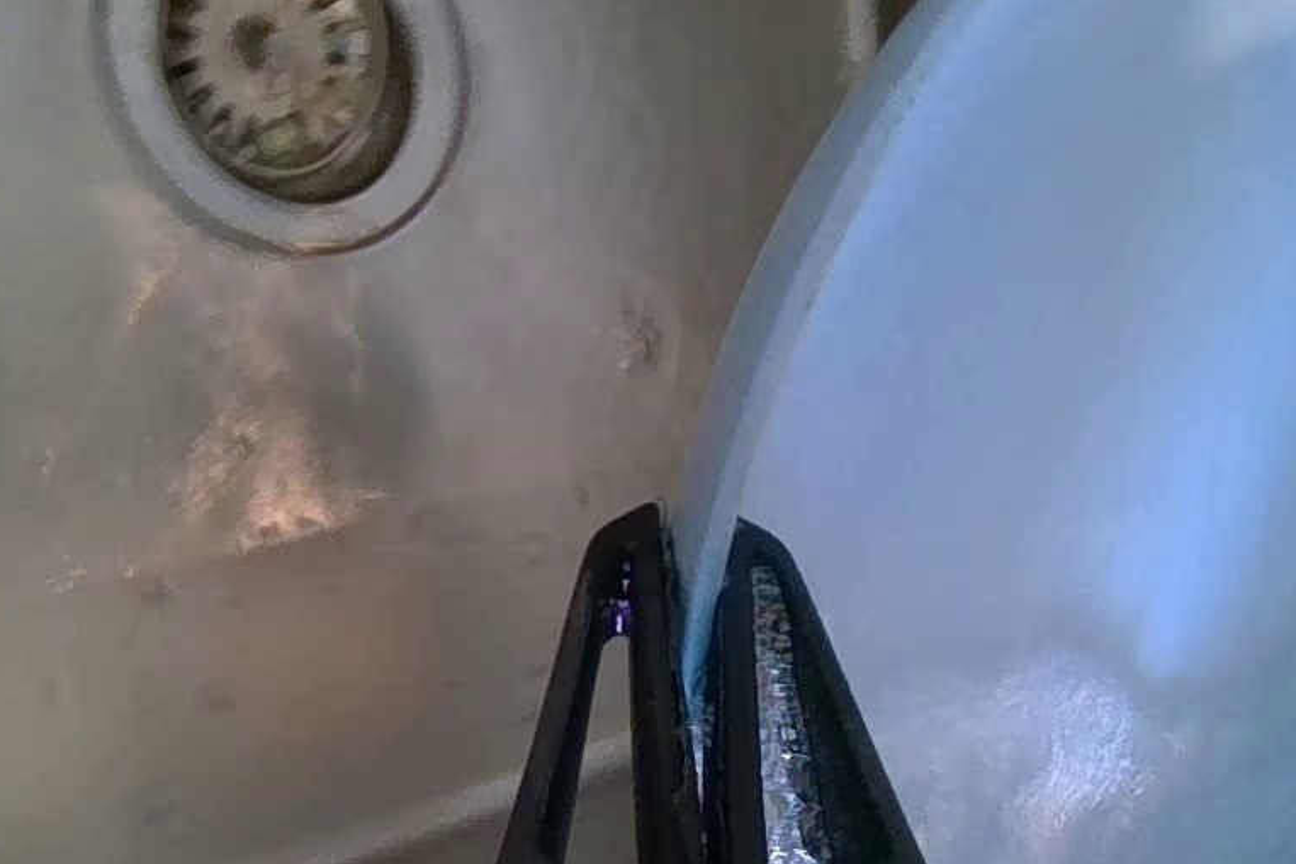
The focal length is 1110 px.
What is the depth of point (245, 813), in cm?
37.9
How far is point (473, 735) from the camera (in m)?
0.42
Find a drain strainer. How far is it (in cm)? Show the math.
Pixel: (286, 70)
Edge pixels: (124, 111), (461, 111)
Span in the image = 461 - 124 = 337 px
Actual span ≈ 10.8 cm
Distance from the camera = focal length * actual span / span in the image = 1110 * 10.8 / 337 = 35.6 cm
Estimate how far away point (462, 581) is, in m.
0.41
